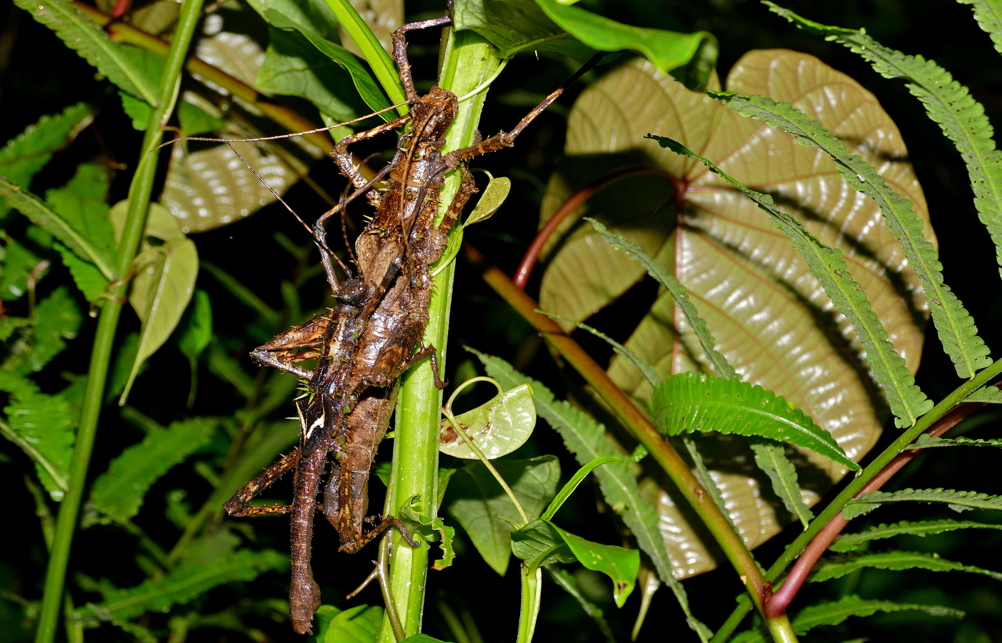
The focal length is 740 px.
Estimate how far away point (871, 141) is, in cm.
17.3
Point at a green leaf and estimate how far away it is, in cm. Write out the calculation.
Position in the image: (842, 298)
Edges: (651, 134), (928, 411)
Size in the image = √((928 - 651)² + (411 - 134)²) = 392 px
Actual size ≈ 6.9 cm
Depth = focal length × actual size / size in the image = 740 × 6.9 / 392 = 13.0 cm
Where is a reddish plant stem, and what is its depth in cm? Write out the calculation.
Position in the image: (634, 427)
Edges: (469, 246), (769, 592)
Size in the image = √((769 - 469)² + (592 - 246)²) = 458 px
Actual size ≈ 9.9 cm
Depth = focal length × actual size / size in the image = 740 × 9.9 / 458 = 16.0 cm
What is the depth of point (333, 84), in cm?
16.4
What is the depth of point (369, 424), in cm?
14.5
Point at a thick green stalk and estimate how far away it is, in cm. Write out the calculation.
Position in the image: (420, 380)
Edges: (390, 640), (470, 34)
Size in the image = √((470 - 390)² + (640 - 34)²) = 611 px
Actual size ≈ 10.8 cm
Depth = focal length × actual size / size in the image = 740 × 10.8 / 611 = 13.1 cm
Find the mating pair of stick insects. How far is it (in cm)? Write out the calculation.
Position in the image: (369, 326)
Edges: (294, 627), (449, 21)
Size in the image = √((449 - 294)² + (627 - 21)²) = 626 px
Actual size ≈ 11.9 cm
Depth = focal length × actual size / size in the image = 740 × 11.9 / 626 = 14.1 cm
